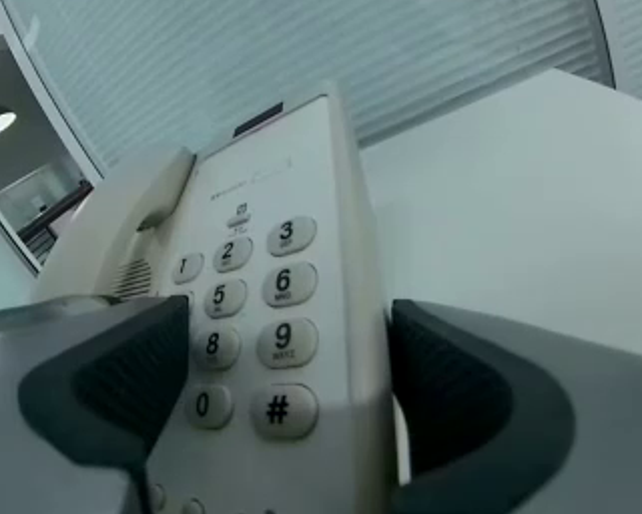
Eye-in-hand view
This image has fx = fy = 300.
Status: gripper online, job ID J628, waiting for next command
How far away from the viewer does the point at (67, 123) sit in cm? 51.0
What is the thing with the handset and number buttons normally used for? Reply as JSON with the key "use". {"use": "making and receiving phone calls"}
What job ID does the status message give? The job ID is J628.
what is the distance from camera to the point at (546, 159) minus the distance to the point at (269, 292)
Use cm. 16.0
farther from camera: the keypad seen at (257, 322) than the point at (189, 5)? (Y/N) N
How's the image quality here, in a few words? Soft and slightly blurry, dim
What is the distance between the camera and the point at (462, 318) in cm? 8.1
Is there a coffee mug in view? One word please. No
